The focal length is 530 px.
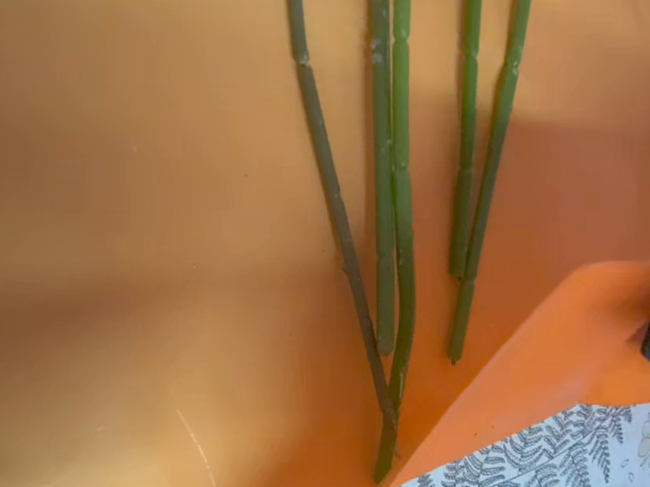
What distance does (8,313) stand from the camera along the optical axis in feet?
0.424

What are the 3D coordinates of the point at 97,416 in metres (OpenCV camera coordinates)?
(-0.059, 0.043, 0.138)

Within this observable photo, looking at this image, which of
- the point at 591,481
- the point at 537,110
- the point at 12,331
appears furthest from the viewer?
the point at 591,481

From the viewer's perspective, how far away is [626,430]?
26.2 centimetres

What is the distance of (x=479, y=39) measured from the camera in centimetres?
19.8

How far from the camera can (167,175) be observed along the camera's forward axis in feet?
0.479

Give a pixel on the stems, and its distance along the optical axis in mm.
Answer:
[393,160], 180 mm

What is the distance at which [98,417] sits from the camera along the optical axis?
5.45 inches

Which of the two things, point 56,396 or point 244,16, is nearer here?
point 56,396

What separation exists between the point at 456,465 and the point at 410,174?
4.34 inches

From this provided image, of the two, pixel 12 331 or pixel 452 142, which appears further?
pixel 452 142

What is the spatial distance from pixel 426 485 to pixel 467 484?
2.3 centimetres

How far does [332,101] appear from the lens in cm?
16.9

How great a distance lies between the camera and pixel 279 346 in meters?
0.163

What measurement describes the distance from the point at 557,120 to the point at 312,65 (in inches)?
4.44

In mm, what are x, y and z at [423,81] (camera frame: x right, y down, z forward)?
(34, -50, 186)

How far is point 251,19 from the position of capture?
6.15 inches
